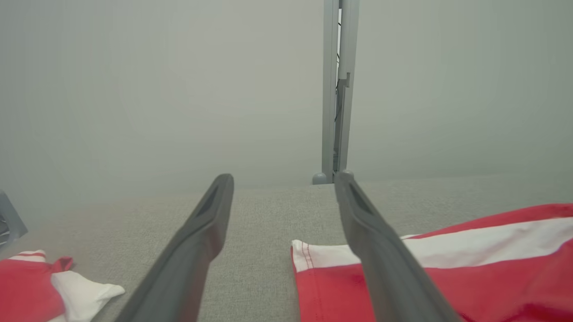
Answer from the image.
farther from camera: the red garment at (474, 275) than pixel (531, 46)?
No.
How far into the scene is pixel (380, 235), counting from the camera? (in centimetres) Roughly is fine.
7cm.
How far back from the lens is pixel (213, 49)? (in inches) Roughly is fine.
22in.
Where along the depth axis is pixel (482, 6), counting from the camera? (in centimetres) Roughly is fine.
54cm.
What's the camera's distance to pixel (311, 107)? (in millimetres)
629mm.
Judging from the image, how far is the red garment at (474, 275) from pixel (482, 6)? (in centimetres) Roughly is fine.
62cm.
